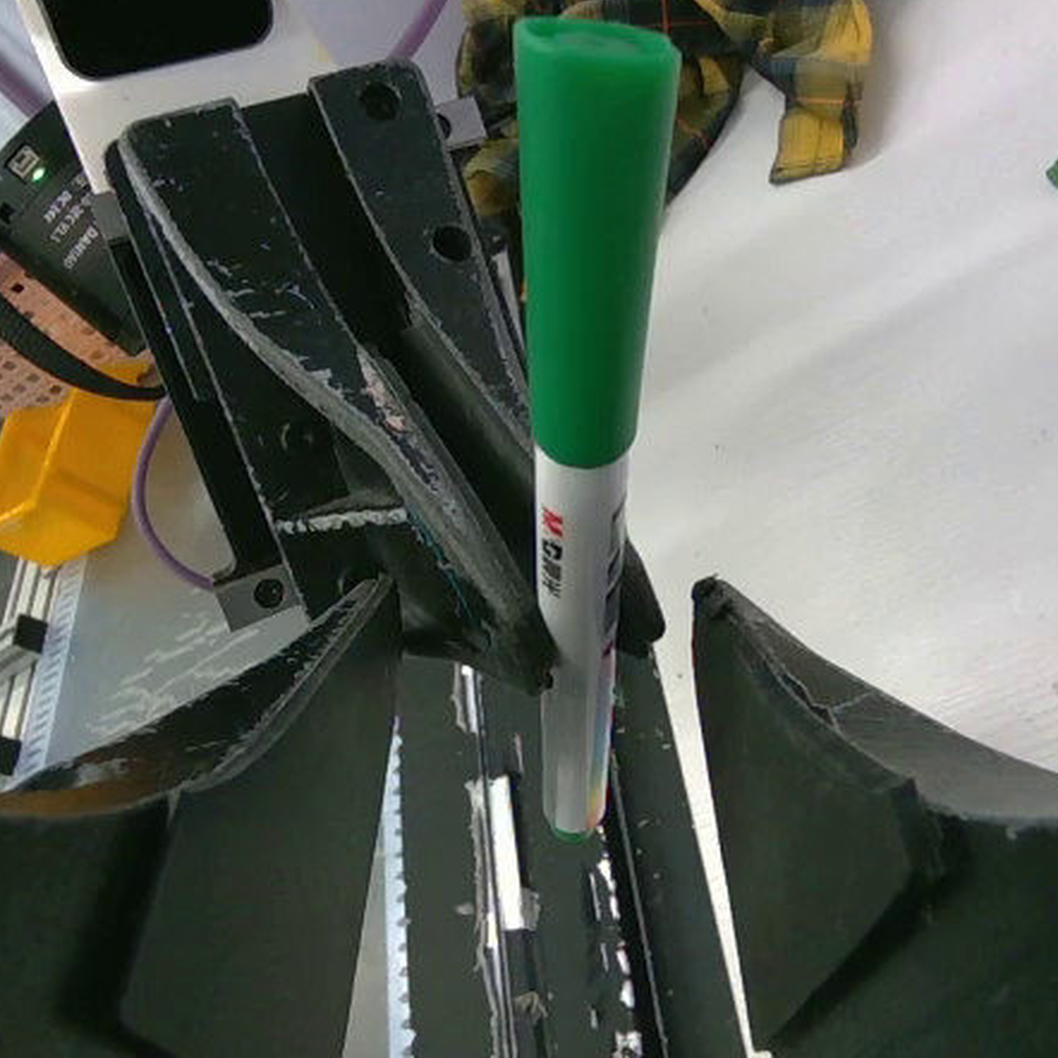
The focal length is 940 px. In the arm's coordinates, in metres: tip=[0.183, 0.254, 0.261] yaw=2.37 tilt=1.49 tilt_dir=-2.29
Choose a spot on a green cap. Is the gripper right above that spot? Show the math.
Green cap: pixel (597, 82)
Where the gripper would land: (546, 592)
Gap right in the picture ~ 0.056 m
Gap up in the picture ~ -0.010 m (as if seen from straight overhead; perspective puts the point's pixel above the landing spot)
Picture right, in the arm's axes = (cos(yaw), sin(yaw)) = (cos(2.37), sin(2.37)) = (-0.717, 0.697)
Picture up, in the arm's axes = (-sin(yaw), cos(yaw)) = (-0.697, -0.717)
Move = gap right * picture right + gap up * picture up = 0.056 * (-0.717, 0.697) + (-0.010) * (-0.697, -0.717) = (-0.033, 0.046) m
New position = tip + move = (0.183, 0.254) + (-0.033, 0.046) = (0.150, 0.300) m
Length of the move = sqrt((-0.033)**2 + 0.046**2) = 0.057 m
Lined up (within 0.02 m)? 0.057 >= 0.02, so no
